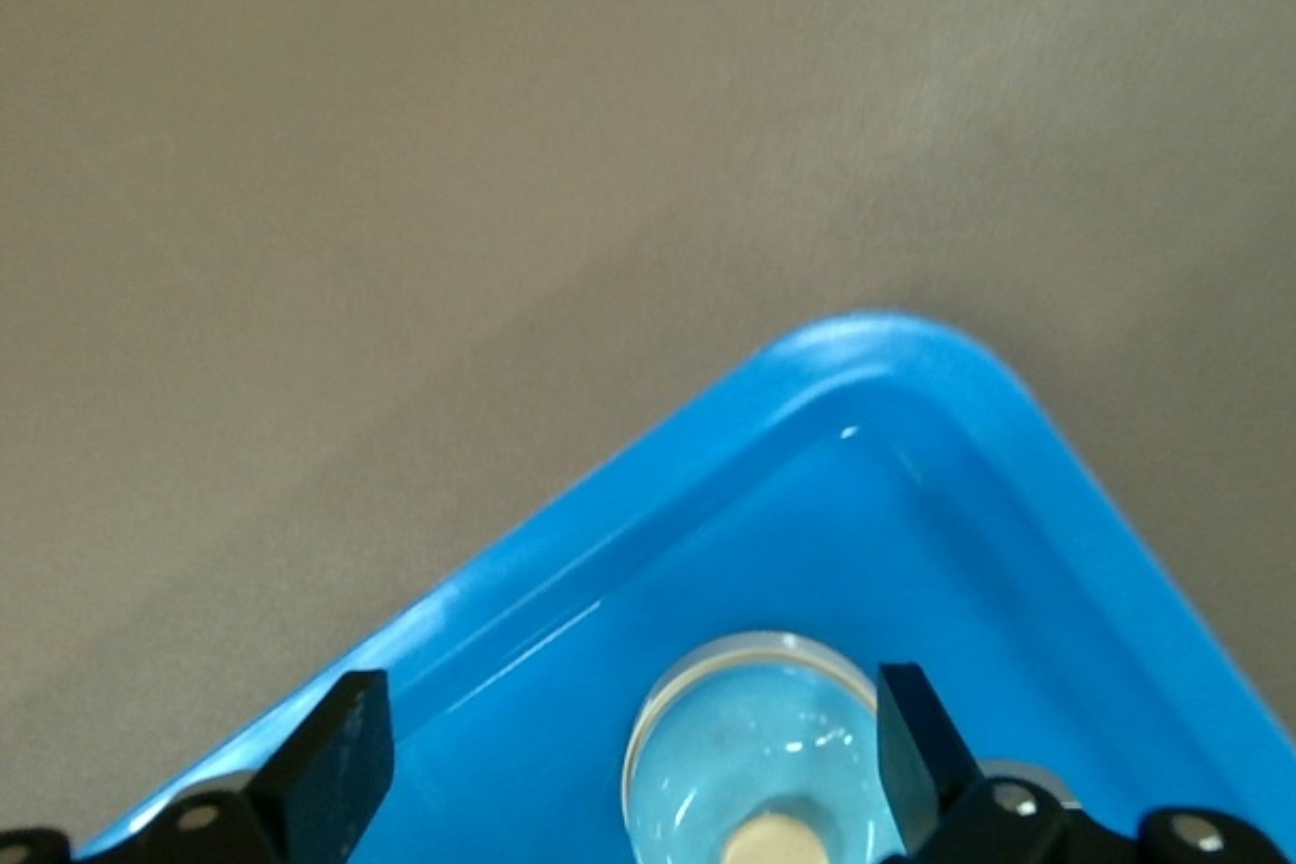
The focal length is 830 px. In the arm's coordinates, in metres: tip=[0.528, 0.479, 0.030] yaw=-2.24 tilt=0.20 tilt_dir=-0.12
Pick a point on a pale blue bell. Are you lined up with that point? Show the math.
Pale blue bell: at (760, 775)
Where the gripper would land: (655, 641)
Offset right in the image ~ 0.024 m
Offset up in the image ~ -0.017 m
Image right, in the arm's axes = (cos(yaw), sin(yaw)) = (cos(-2.24), sin(-2.24)) = (-0.620, -0.784)
Image up, in the arm's axes = (-sin(yaw), cos(yaw)) = (0.784, -0.620)
Move = offset right * image right + offset up * image up = 0.024 * (-0.620, -0.784) + (-0.017) * (0.784, -0.620) = (-0.028, -0.008) m
Goal = tip + move = (0.528, 0.479) + (-0.028, -0.008) = (0.500, 0.471) m
Length of the move = sqrt((-0.028)**2 + (-0.008)**2) = 0.029 m
Lined up (within 0.02 m)? 0.029 >= 0.02, so no
